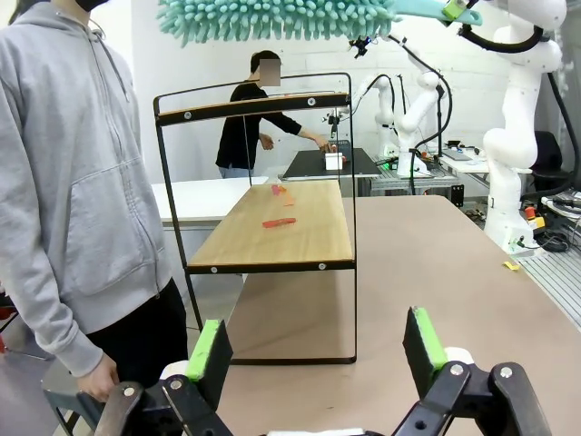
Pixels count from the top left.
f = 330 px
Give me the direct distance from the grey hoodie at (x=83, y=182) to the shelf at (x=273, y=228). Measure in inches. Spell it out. Eleven inches
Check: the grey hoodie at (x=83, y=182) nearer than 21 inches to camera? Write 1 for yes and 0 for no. 1
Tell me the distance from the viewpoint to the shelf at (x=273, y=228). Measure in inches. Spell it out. Eighteen inches
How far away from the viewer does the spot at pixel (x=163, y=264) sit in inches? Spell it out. Twenty-three inches
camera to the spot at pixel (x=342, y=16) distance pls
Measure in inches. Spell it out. Twelve inches
